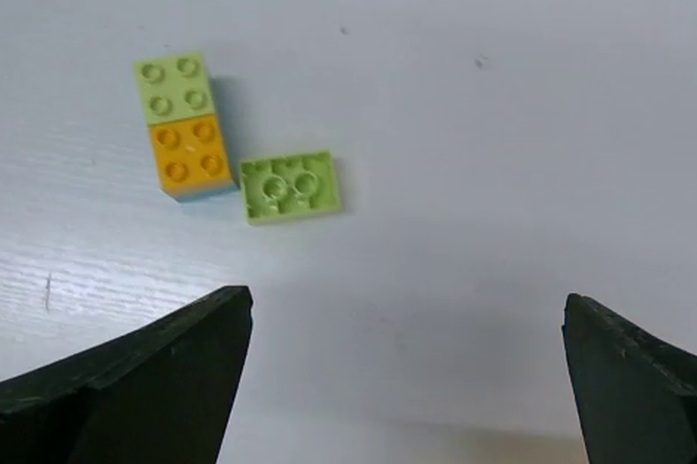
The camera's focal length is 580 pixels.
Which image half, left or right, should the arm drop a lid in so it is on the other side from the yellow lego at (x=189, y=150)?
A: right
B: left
A: right
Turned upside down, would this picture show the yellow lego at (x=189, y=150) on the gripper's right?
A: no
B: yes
B: yes
